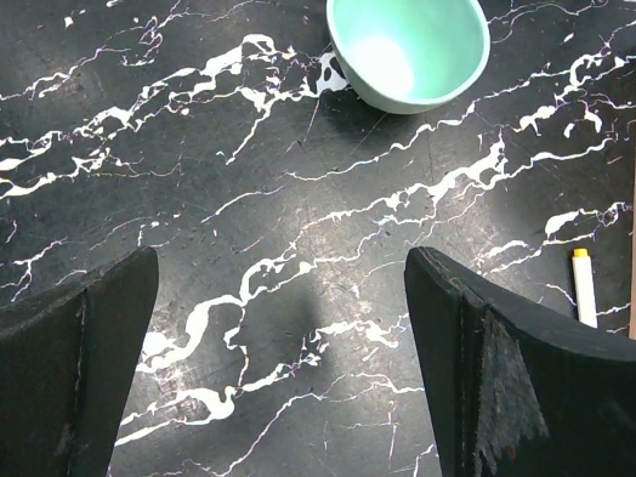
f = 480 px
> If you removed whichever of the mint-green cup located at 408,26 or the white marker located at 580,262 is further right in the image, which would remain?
the mint-green cup
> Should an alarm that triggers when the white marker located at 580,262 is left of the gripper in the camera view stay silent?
yes
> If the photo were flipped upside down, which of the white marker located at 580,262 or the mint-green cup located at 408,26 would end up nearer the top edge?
the white marker
